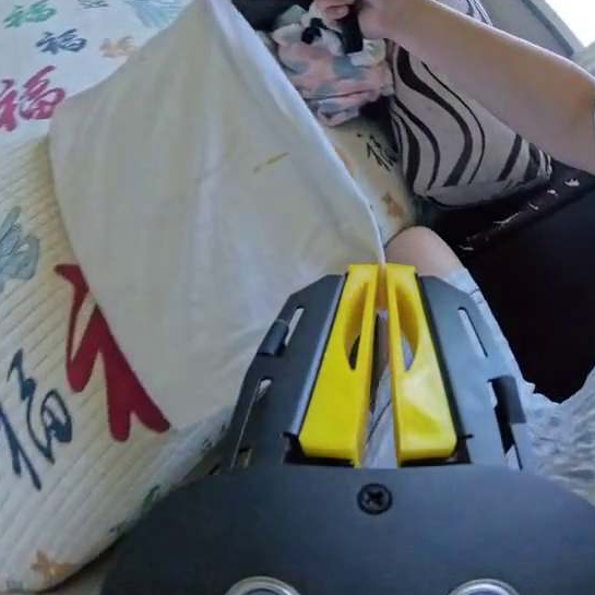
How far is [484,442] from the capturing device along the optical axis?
0.06 metres

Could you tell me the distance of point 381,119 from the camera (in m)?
0.63

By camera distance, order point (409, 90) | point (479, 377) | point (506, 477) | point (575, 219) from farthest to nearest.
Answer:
point (409, 90) > point (575, 219) > point (479, 377) > point (506, 477)

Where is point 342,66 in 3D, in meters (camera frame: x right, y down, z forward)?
(0.063, -0.460, 0.500)

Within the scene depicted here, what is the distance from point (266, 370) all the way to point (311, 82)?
0.62 m

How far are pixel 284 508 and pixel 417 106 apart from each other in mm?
650

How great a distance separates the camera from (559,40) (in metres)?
0.50

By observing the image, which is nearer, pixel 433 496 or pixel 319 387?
pixel 433 496

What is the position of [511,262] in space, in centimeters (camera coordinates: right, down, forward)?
(38.7, -5.7, 46.2)

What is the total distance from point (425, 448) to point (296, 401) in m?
0.03

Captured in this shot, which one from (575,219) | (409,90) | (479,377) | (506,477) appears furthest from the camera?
(409,90)

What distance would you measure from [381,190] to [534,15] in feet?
3.01

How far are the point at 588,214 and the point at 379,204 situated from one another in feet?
1.32

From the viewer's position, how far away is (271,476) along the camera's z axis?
0.06 m

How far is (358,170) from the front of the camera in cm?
54.9

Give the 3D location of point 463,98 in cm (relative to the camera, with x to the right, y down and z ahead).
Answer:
(30.2, -38.6, 44.7)

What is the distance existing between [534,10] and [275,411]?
1285mm

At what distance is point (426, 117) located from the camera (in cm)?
49.0

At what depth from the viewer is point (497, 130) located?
0.44 meters

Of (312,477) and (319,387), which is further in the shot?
(319,387)

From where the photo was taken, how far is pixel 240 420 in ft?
0.25

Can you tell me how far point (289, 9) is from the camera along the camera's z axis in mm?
535

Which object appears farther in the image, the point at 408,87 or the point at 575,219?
the point at 408,87
